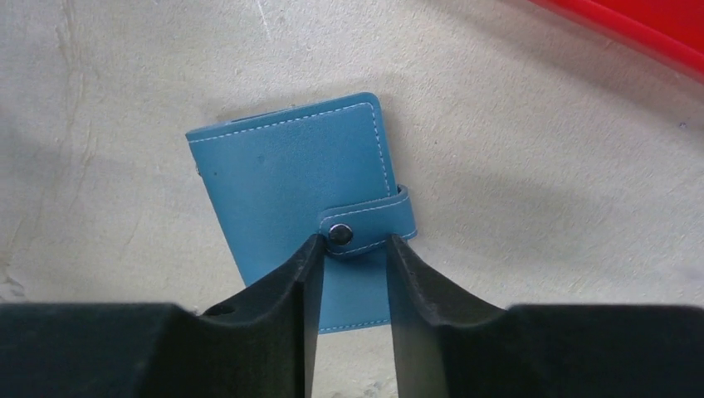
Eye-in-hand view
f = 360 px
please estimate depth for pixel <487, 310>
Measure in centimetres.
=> 7.5 centimetres.
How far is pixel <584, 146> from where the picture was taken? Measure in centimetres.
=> 14.4 centimetres.
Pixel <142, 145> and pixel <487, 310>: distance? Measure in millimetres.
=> 162 millimetres.
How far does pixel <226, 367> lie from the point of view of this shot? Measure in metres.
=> 0.045 metres.
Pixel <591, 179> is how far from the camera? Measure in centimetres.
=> 14.8 centimetres.
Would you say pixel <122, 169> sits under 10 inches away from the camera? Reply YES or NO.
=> YES.
